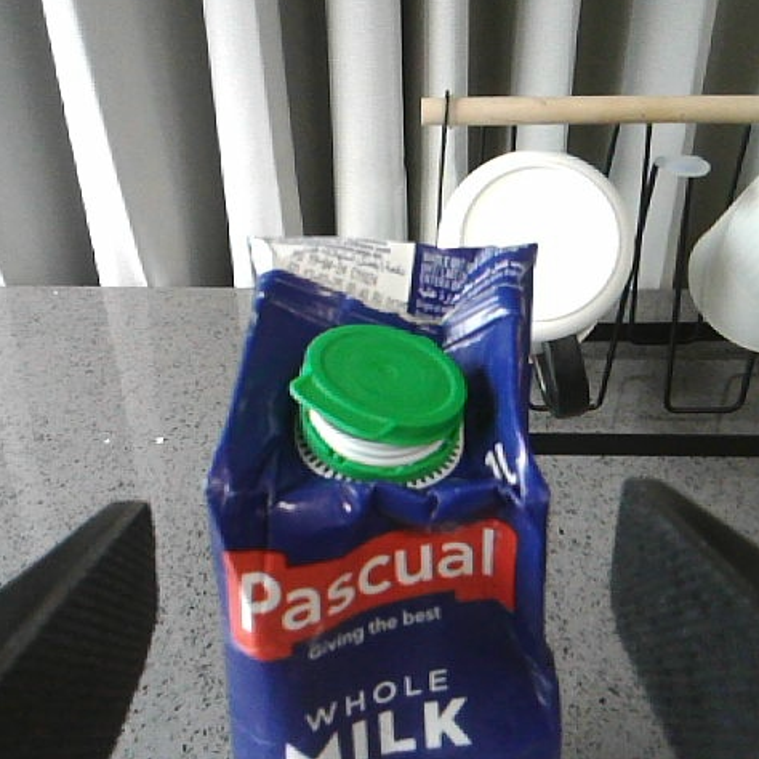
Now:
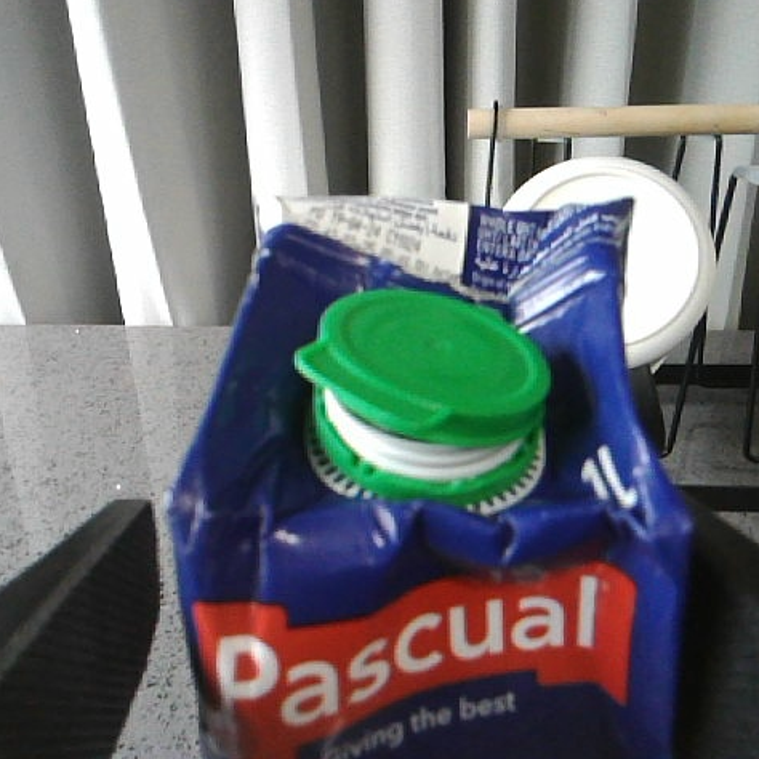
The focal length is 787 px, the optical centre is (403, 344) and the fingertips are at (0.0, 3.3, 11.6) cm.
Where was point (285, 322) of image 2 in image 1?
[278, 348]
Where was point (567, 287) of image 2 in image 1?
[484, 319]
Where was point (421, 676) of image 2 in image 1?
[376, 596]
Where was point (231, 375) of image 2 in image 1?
[242, 393]
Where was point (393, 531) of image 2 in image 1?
[357, 502]
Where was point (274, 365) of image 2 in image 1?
[271, 383]
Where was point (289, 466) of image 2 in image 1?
[284, 456]
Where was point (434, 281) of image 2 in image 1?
[387, 311]
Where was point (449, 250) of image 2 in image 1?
[399, 283]
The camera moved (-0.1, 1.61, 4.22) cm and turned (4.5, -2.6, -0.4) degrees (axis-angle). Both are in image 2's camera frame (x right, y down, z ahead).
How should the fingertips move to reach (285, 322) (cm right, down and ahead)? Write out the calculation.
Same point in image 1: (278, 348)
Lens distortion: small
With the camera's turn undone = (278, 348) rotated by (-4.5, 2.6, 0.4) degrees = (314, 409)
Parallax in y = 409 − 322 = 87 px
Pixels from centre = 409 − 344 = 65 px
Depth = (focal length × move down − pixels from centre × move ahead) ÷ parallax = (787 × 1.61 − 65 × 4.22) ÷ 87 = (1267.07 − 274.3) ÷ 87 = 992.77 ÷ 87 = 11.4 cm
Right of the camera = (x − centre x) × depth ÷ focal length = (285 − 403) × 11.4 ÷ 787 = -1.7 cm
Down from the camera = (y − centre y) × depth ÷ focal length = (322 − 344) × 11.4 ÷ 787 = -0.3 cm
From the fingertips = (right, down, depth) − fingertips = (-1.7, -0.3, 11.4) − (0.0, 3.3, 11.6) = (-1.7, -3.6, -0.2) cm
Between the fingers? no
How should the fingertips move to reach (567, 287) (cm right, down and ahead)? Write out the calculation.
Same point in image 1: (484, 319)
Lens distortion: small
With the camera's turn undone = (484, 319) rotated by (-4.5, 2.6, 0.4) degrees = (520, 382)
Parallax in y = 382 − 287 = 95 px
Pixels from centre = 382 − 344 = 38 px
Depth = (focal length × move down − pixels from centre × move ahead) ÷ parallax = (787 × 1.61 − 38 × 4.22) ÷ 95 = (1267.07 − 160.36) ÷ 95 = 1106.71 ÷ 95 = 11.6 cm
Right of the camera = (x − centre x) × depth ÷ focal length = (567 − 403) × 11.6 ÷ 787 = 2.4 cm
Down from the camera = (y − centre y) × depth ÷ focal length = (287 − 344) × 11.6 ÷ 787 = -0.8 cm
From the fingertips = (right, down, depth) − fingertips = (2.4, -0.8, 11.6) − (0.0, 3.3, 11.6) = (2.4, -4.1, 0.0) cm
Between the fingers? no
